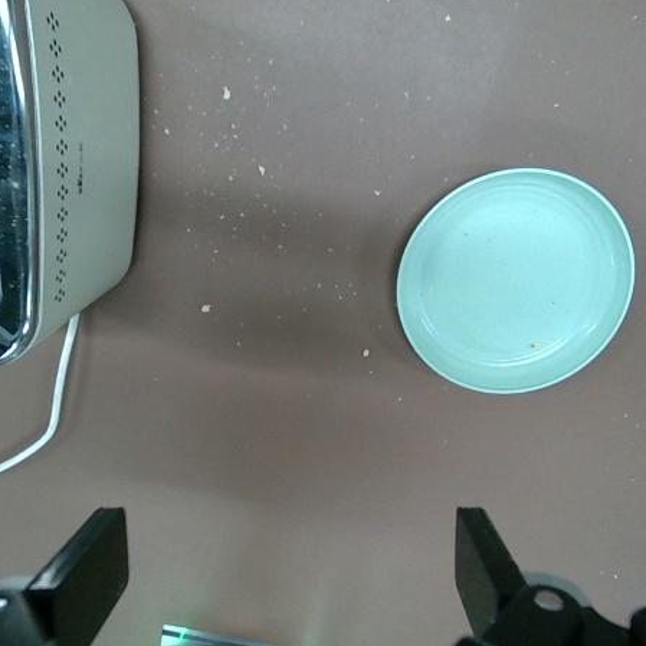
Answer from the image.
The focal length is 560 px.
Moving sideways, through which edge could the mint-green plate at (517, 272) leave the frame only after the longer trip: right or left? Answer: left
If someone wants the gripper to touch the toaster, which way, right or left, should they move it in the camera's view? Answer: left
